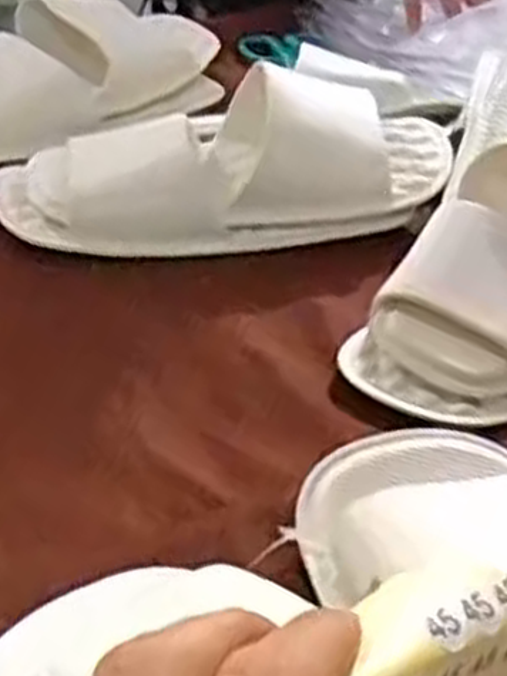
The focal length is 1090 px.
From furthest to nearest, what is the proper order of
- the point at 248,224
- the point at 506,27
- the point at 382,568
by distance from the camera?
the point at 506,27, the point at 248,224, the point at 382,568

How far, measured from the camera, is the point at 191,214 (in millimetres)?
612

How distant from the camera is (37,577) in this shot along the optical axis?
39.6cm

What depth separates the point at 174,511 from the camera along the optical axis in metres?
0.43

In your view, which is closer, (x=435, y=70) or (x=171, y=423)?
(x=171, y=423)

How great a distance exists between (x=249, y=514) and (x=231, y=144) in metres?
0.30

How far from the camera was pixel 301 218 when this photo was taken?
2.029 ft

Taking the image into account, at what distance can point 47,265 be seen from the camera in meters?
0.60

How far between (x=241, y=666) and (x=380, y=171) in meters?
0.47

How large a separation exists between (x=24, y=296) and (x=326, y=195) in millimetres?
178

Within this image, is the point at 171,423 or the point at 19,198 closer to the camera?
the point at 171,423

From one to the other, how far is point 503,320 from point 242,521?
0.17 meters

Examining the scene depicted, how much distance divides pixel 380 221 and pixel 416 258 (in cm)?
11.0

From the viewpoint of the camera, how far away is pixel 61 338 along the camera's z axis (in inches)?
21.47

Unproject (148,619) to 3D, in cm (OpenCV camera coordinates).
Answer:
(-3.2, 8.7, 34.2)

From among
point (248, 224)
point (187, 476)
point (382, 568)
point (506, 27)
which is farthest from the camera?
point (506, 27)

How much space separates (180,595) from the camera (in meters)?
0.35

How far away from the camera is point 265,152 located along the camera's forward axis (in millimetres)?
601

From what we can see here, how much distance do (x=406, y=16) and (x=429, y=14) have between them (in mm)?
20

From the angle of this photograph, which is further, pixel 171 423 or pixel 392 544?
pixel 171 423

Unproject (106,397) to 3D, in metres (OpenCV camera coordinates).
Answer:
(-0.068, 0.028, 0.506)

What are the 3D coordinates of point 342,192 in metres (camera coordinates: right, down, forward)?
(0.051, -0.083, 0.619)

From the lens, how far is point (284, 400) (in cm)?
50.0
